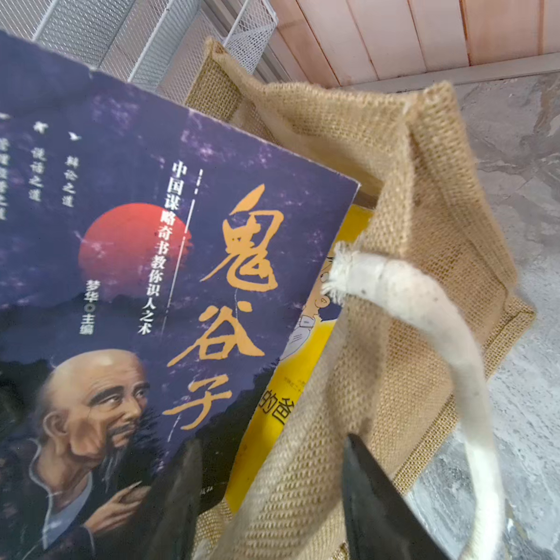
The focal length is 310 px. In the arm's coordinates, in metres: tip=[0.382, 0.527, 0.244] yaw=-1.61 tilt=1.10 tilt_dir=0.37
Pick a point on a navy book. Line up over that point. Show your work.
Navy book: pixel (106, 240)
Spot straight below the gripper: (449, 456)
Error right in the image ≈ -0.025 m
Error up in the image ≈ 0.055 m
Image right, in the arm's axes = (cos(yaw), sin(yaw)) = (cos(-1.61), sin(-1.61)) = (-0.039, -0.999)
Image up, in the arm's axes = (-sin(yaw), cos(yaw)) = (0.999, -0.039)
Move = error right × image right + error up × image up = -0.025 × (-0.039, -0.999) + 0.055 × (0.999, -0.039) = (0.056, 0.023) m
Target = tip + move = (0.382, 0.527) + (0.056, 0.023) = (0.438, 0.550) m
Length of the move = √(0.056² + 0.023²) = 0.061 m
Already lined up (within 0.02 m)? 0.061 ≥ 0.02, so no
